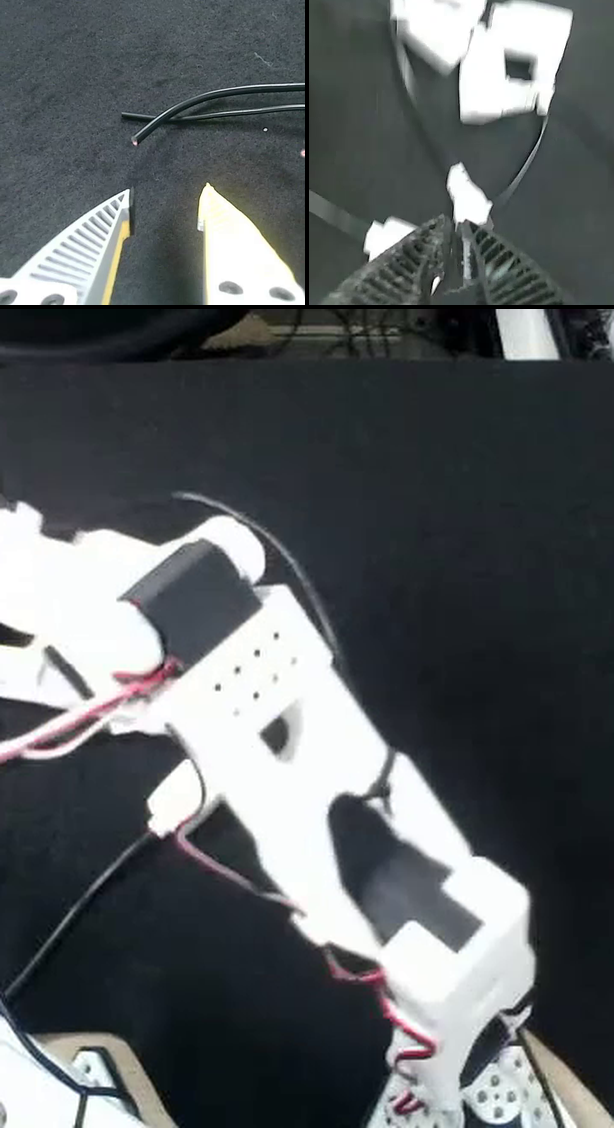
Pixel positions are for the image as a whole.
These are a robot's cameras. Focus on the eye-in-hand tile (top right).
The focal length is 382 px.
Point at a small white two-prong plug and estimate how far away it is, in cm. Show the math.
Pixel: (468, 196)
Endpoints: (450, 198), (482, 191)
Size in the image = sqrt((482 - 450)**2 + (198 - 191)**2) = 33 px
Real size ~ 2.6 cm
Depth = focal length * real size / size in the image = 382 * 2.6 / 33 = 30.1 cm
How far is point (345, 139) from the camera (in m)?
0.271
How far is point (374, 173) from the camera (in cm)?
27.6
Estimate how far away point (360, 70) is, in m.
0.273
